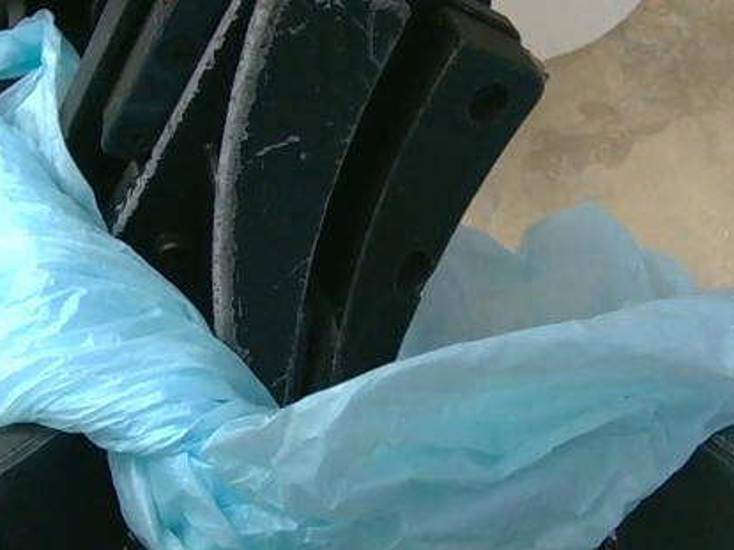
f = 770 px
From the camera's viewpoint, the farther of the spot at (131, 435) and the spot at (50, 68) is the spot at (50, 68).
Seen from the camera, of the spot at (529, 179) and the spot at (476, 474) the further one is the spot at (529, 179).
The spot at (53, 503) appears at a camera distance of 10.5 cm.
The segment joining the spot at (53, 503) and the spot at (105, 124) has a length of 6.1 cm.
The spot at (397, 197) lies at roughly 12.8 cm from the camera.
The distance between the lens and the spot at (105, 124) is 12.8 cm.
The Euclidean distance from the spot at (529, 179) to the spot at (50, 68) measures 28.8 cm.
